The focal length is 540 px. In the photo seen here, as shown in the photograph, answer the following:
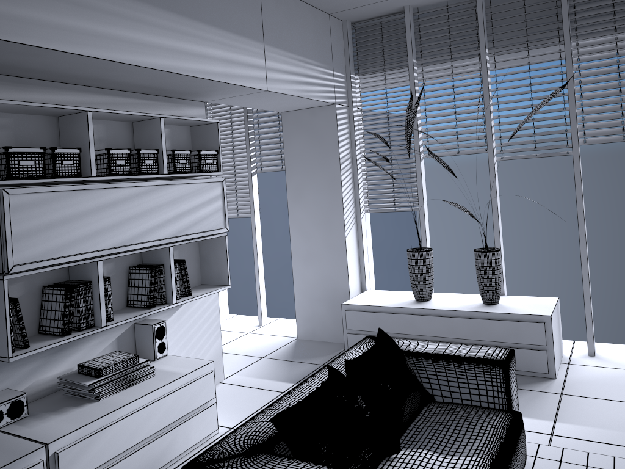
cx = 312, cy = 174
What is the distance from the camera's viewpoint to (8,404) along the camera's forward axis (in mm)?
2624

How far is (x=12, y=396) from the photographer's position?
2.68 meters

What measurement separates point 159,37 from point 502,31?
297 cm

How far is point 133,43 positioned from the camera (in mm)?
2913

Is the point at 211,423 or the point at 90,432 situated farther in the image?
the point at 211,423

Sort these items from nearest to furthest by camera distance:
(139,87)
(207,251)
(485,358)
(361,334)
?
(485,358), (139,87), (207,251), (361,334)

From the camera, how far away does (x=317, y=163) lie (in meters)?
5.09

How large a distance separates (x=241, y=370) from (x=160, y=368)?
1287mm

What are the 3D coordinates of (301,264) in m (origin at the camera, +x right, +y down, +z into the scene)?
(-0.10, 0.87, 5.20)

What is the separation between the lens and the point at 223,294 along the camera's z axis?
20.8ft

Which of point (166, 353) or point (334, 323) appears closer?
point (166, 353)

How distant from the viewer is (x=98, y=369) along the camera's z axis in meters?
2.88

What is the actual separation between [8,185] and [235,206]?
3.34 m

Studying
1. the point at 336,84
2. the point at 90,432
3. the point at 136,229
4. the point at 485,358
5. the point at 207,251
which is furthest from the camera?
the point at 336,84

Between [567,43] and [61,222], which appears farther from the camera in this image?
[567,43]

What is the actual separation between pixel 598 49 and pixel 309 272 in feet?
10.3

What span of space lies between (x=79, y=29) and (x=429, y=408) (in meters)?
2.62

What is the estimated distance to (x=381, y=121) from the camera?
5.17 m

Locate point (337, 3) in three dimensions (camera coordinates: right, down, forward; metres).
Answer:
(0.22, -1.49, 4.69)

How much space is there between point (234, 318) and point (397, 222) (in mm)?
10991

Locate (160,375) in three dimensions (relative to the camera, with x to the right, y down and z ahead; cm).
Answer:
(-89, 118, 317)

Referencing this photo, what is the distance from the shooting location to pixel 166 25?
3.14m

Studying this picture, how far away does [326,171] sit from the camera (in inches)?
198
